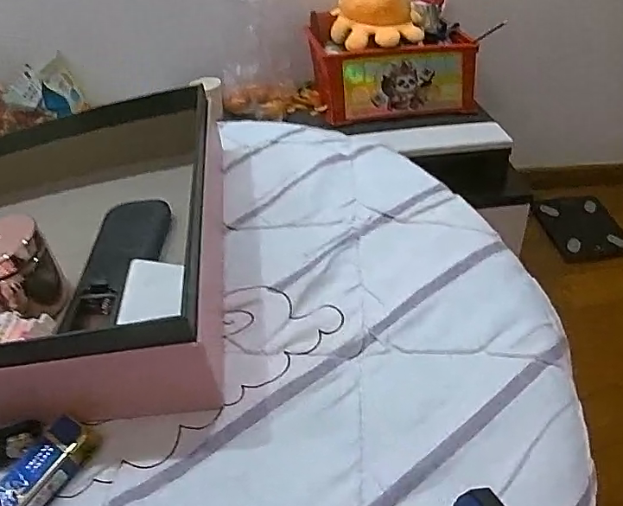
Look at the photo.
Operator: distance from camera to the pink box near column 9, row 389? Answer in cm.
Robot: 20 cm.
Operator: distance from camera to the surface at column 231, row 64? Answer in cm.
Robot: 106 cm.
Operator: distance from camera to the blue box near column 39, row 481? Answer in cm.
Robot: 18 cm.
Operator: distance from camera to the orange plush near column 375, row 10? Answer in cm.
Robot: 92 cm.
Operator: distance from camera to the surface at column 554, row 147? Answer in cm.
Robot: 139 cm.
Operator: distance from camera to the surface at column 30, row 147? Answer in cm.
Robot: 35 cm.
